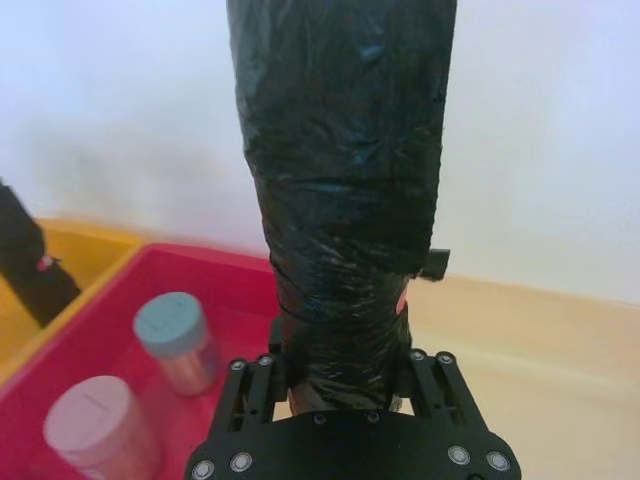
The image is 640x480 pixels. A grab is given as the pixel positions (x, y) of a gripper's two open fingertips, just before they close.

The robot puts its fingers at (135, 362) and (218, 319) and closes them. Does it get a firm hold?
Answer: Yes

